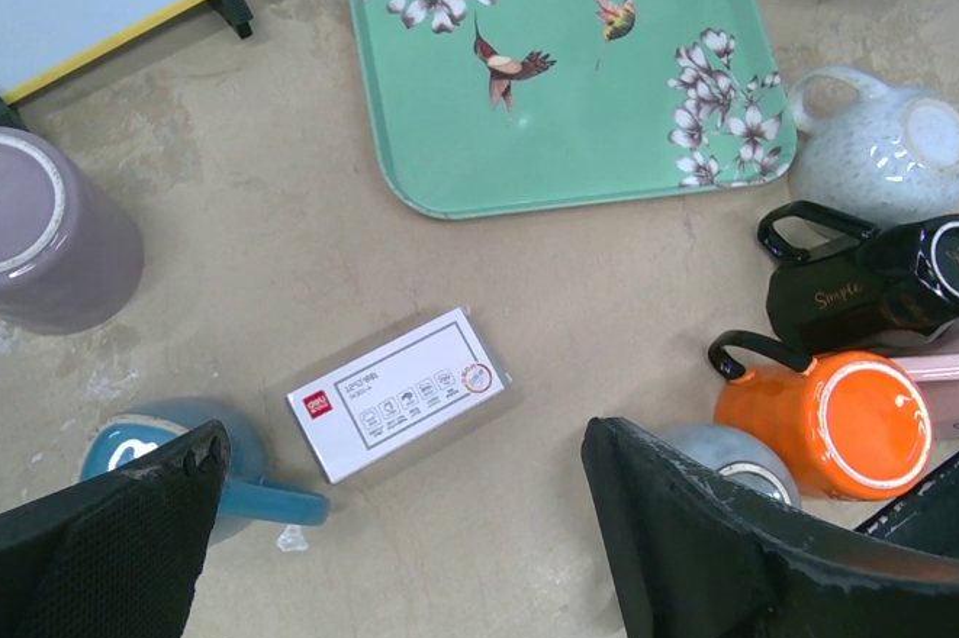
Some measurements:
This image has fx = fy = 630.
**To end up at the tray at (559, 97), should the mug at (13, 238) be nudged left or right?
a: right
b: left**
a

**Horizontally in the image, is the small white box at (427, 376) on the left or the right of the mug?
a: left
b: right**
b

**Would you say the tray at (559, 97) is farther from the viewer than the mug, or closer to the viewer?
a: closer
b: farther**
b

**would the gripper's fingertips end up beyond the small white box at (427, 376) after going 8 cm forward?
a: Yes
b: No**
b

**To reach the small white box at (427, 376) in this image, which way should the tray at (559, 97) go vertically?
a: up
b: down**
b

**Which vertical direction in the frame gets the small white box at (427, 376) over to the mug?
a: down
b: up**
b

